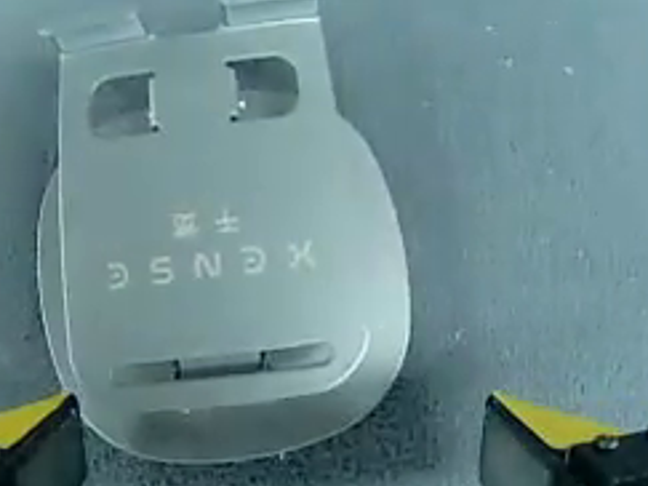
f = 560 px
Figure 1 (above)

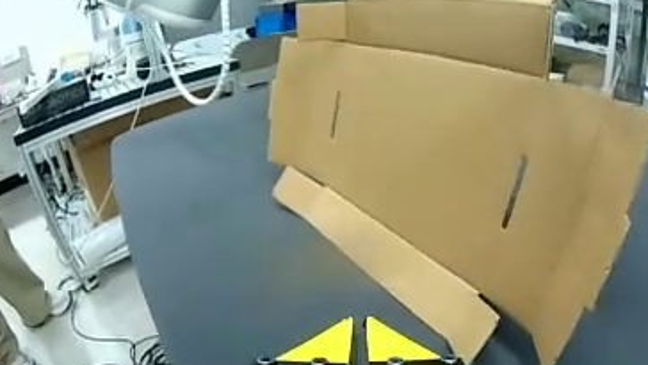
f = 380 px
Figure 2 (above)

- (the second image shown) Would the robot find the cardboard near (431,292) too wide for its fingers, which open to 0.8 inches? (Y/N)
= Y
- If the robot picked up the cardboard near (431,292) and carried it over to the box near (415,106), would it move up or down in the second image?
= up
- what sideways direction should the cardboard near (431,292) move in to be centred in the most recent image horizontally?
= left
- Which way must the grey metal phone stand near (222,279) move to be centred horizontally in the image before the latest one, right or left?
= right
